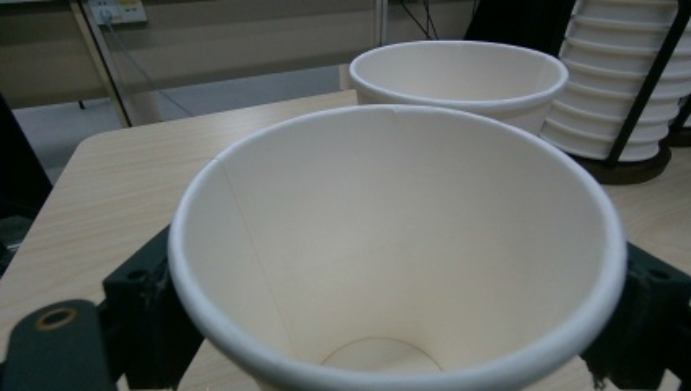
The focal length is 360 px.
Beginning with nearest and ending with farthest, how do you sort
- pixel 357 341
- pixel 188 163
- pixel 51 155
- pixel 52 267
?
pixel 357 341 < pixel 52 267 < pixel 188 163 < pixel 51 155

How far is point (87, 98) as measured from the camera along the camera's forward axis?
153.1cm

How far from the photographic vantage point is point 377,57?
6.61 inches

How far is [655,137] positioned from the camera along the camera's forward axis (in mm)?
248

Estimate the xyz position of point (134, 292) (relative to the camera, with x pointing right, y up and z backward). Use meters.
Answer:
(-0.038, -0.017, -0.063)

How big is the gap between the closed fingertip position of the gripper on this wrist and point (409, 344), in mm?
73

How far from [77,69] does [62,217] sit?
1.617m

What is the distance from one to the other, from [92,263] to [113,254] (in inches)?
0.44

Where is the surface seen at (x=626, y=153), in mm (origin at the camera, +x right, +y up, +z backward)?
(202, 30, -252)

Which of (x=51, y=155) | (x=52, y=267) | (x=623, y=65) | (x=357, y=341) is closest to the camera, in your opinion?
(x=357, y=341)

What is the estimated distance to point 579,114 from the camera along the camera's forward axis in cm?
25.3

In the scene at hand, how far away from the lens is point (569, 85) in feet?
0.833

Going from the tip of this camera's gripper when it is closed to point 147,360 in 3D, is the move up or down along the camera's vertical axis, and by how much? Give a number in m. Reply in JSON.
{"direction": "down", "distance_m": 0.024}

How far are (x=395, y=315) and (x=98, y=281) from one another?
0.540 feet

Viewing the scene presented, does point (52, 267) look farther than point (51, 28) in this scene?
No

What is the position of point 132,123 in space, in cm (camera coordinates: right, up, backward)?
(-97.9, 33.7, -162.0)

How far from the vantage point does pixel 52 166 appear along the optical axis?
5.291 ft

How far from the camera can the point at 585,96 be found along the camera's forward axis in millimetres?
248

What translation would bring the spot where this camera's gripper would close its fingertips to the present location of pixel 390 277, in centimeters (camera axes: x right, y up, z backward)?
(0.8, -2.4, -2.2)

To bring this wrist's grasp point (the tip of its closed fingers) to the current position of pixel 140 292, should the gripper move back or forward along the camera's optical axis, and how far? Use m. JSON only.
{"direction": "back", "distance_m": 0.050}

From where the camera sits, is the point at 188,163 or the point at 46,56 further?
the point at 46,56

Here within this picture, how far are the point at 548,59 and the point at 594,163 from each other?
0.152 metres

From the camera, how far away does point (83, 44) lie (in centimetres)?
141.9

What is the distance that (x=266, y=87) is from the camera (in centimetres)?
207.6

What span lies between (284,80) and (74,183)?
75.76 inches

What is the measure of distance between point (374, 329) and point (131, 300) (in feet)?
0.373

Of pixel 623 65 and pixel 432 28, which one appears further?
pixel 432 28
